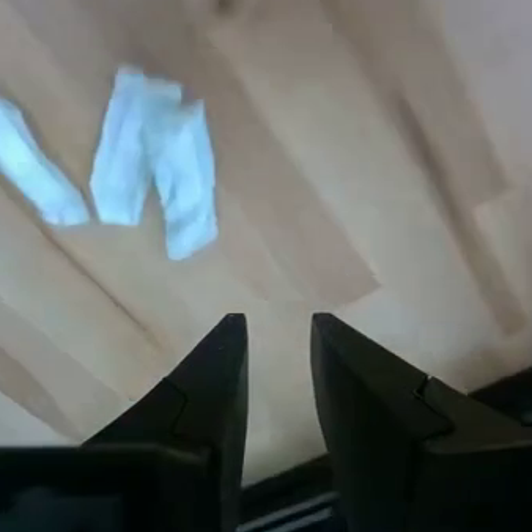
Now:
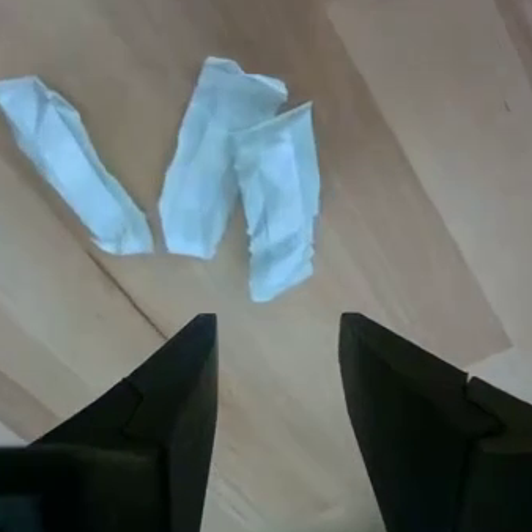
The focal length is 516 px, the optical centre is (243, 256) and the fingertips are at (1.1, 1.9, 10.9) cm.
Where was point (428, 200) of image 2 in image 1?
[300, 173]
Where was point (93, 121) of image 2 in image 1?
[33, 120]
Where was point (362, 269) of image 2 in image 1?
[257, 230]
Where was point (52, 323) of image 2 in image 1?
[13, 286]
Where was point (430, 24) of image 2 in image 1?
[288, 43]
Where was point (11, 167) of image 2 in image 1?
out of view
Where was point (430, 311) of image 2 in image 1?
[311, 262]
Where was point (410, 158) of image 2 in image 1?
[283, 141]
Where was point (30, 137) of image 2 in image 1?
out of view
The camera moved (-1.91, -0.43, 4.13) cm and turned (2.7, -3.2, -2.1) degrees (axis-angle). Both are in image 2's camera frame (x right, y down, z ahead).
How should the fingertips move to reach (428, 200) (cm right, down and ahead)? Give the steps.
Same point in image 1: (300, 173)
Lens distortion: small
Without the rotation = (300, 173) rotated by (-2.7, 3.2, 2.1) degrees = (331, 200)
Shift in x = 331 - 428 = -97 px
Pixels from centre = 331 - 243 = 88 px
Depth = (focal length × move right - pixels from centre × move ahead) / shift = (516 × (-1.91) - 88 × 4.13) / (-97) = (-985.56 - 363.44) / (-97) = -1349 / (-97) = 13.9 cm
Right of the camera = (x - centre x) × depth / focal length = (428 - 243) × 13.9 / 516 = 5.0 cm
Down from the camera = (y - centre y) × depth / focal length = (200 - 256) × 13.9 / 516 = -1.5 cm
From the fingertips = (right, down, depth) - fingertips = (5.0, -1.5, 13.9) - (1.1, 1.9, 10.9) = (3.9, -3.4, 3.0) cm
Between the fingers? no
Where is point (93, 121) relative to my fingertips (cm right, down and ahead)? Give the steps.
Same point in image 1: (33, 120)
Lens distortion: small
Without the rotation = (33, 120) rotated by (-2.7, 3.2, 2.1) degrees = (73, 141)
Shift in x = 73 - 93 = -20 px
Pixels from centre = 73 - 243 = -170 px
Depth = (focal length × move right - pixels from centre × move ahead) / shift = (516 × (-1.91) - (-170) × 4.13) / (-20) = (-985.56 - (-702.1)) / (-20) = -283.46 / (-20) = 14.2 cm
Right of the camera = (x - centre x) × depth / focal length = (93 - 243) × 14.2 / 516 = -4.1 cm
Down from the camera = (y - centre y) × depth / focal length = (121 - 256) × 14.2 / 516 = -3.7 cm
From the fingertips = (right, down, depth) - fingertips = (-4.1, -3.7, 14.2) - (1.1, 1.9, 10.9) = (-5.2, -5.6, 3.3) cm
Between the fingers? no
